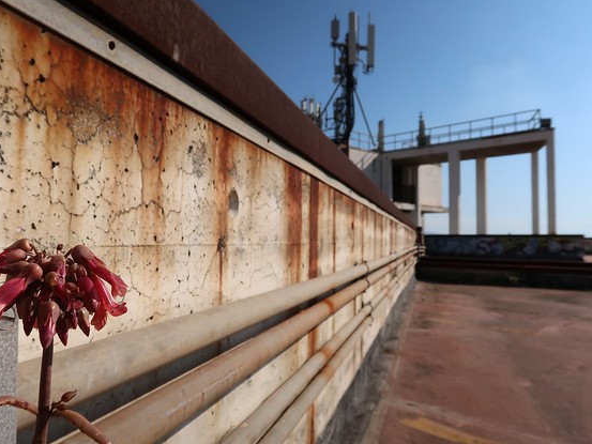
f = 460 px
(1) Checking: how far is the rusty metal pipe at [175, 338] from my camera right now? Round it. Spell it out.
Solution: one hundred eighty-six centimetres
